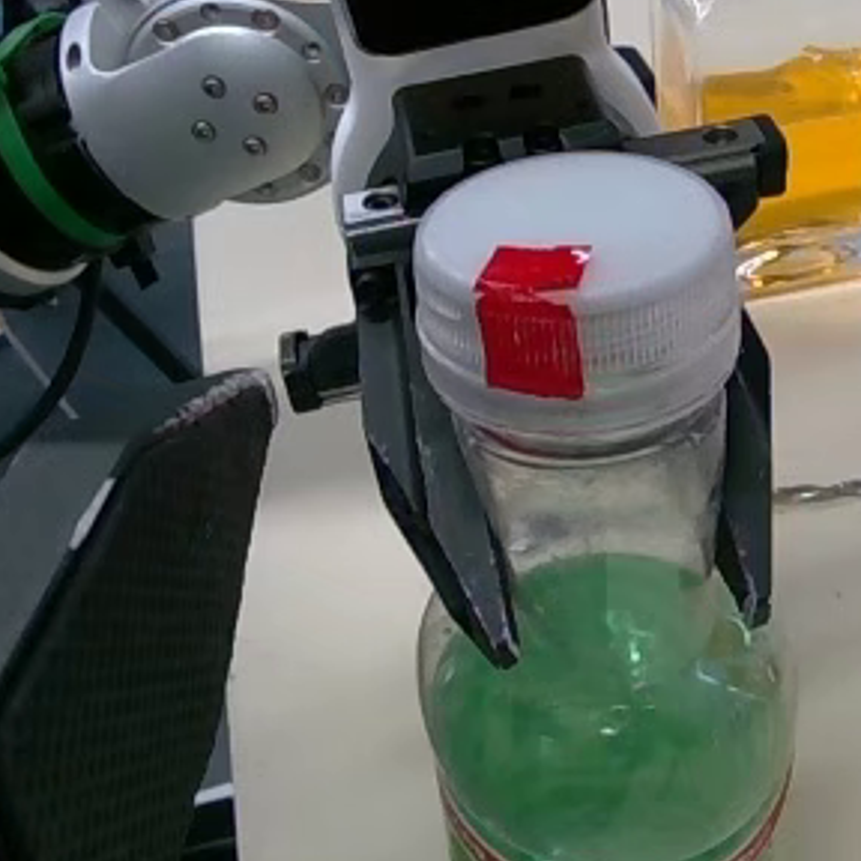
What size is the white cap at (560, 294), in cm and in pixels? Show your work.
Real size ~ 3.4 cm
Opposite edges: (418, 302), (735, 286)
Size in the image = sqrt((735 - 418)**2 + (302 - 286)**2) = 317 px
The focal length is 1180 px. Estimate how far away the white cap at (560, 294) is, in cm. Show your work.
Distance = focal length * real size / size in the image = 1180 * 3.4 / 317 = 12.7 cm
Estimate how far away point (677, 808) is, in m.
0.16
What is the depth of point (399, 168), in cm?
20.2
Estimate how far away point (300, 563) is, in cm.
34.2
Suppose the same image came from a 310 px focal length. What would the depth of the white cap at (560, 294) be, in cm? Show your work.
Distance = focal length * real size / size in the image = 310 * 3.4 / 317 = 3.3 cm
